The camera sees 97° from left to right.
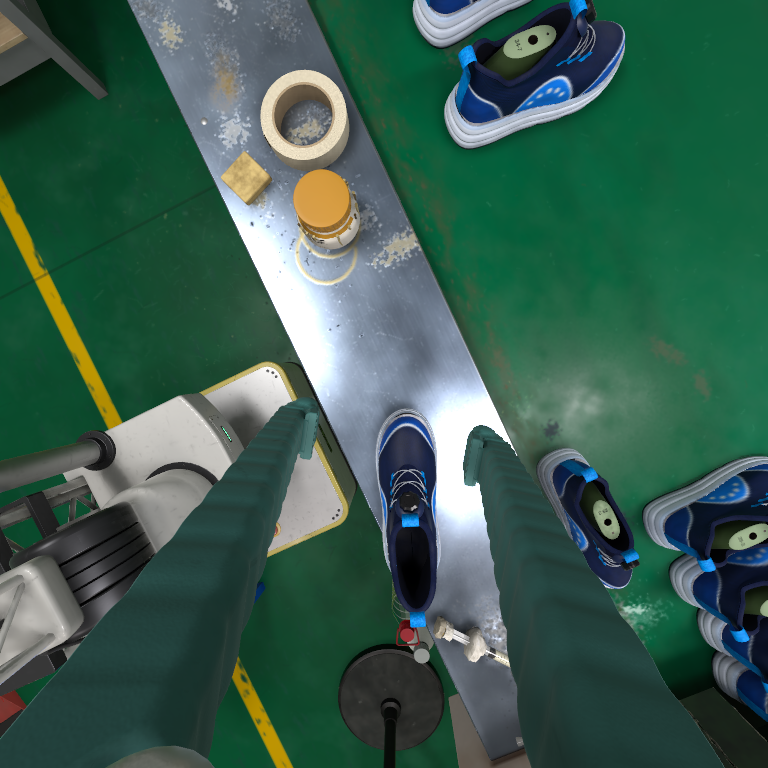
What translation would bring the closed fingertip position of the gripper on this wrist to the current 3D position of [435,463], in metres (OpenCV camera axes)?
(0.060, 0.054, 0.135)

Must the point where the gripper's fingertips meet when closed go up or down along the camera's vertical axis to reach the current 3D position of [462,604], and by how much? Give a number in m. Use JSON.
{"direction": "down", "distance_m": 0.267}

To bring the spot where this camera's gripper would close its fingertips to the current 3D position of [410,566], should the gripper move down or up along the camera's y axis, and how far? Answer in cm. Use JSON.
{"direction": "down", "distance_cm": 19.3}

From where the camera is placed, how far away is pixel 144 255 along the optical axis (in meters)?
1.240

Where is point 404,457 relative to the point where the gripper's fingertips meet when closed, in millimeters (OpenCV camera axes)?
(19, 41, 114)

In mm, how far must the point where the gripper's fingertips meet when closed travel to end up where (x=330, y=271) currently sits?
278

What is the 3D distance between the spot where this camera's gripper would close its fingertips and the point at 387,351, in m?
0.197

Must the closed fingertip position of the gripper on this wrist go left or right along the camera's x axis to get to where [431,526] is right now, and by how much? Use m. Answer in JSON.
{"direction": "right", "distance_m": 0.050}

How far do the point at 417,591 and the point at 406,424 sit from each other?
20.1 centimetres

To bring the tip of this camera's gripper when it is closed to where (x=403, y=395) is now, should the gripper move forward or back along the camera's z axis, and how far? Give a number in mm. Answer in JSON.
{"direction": "forward", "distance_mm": 175}

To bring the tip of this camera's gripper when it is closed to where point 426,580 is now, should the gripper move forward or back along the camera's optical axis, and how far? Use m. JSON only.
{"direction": "forward", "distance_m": 0.112}

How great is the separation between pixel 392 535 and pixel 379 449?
0.110 meters

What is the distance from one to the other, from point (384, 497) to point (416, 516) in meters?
0.070

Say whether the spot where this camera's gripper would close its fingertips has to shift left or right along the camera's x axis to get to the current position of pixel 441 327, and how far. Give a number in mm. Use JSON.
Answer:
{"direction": "right", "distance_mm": 73}

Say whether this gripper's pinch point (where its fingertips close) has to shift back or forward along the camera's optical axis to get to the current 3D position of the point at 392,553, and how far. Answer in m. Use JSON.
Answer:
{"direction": "forward", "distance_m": 0.101}

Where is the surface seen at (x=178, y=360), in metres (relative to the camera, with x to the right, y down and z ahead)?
(-0.759, -0.087, 1.253)

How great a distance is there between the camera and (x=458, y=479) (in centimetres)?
47.7

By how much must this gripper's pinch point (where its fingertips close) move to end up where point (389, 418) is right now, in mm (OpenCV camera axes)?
(1, -2, 153)

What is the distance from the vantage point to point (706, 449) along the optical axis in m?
0.498

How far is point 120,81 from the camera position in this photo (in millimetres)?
1214
